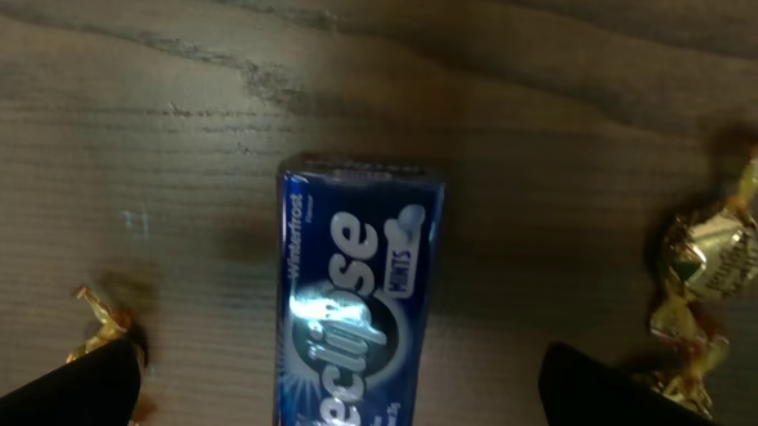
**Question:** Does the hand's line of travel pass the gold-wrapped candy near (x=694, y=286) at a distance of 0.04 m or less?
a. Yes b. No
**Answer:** b

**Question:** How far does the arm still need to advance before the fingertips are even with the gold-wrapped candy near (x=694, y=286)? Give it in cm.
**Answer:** 1.8 cm

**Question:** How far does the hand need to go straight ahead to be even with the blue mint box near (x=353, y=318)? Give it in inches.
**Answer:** 0.2 in

